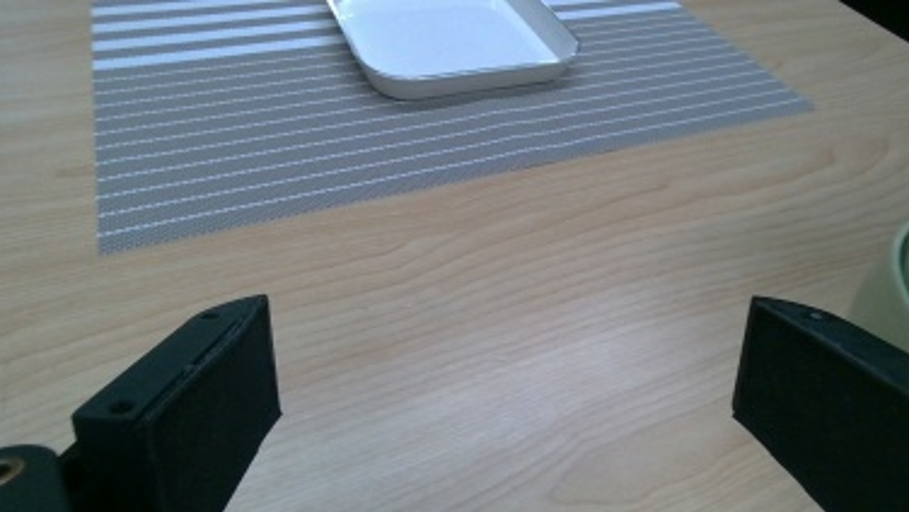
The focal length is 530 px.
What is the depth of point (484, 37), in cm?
37.2
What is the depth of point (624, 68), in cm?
37.0
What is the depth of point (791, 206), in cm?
29.8
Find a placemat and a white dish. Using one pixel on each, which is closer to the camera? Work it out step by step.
Placemat: pixel (250, 134), depth ≈ 28.8 cm
White dish: pixel (436, 47), depth ≈ 35.8 cm
Comparison: 28.8 < 35.8
Closer to the camera: placemat
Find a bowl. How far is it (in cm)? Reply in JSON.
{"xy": [883, 310], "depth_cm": 18.2}
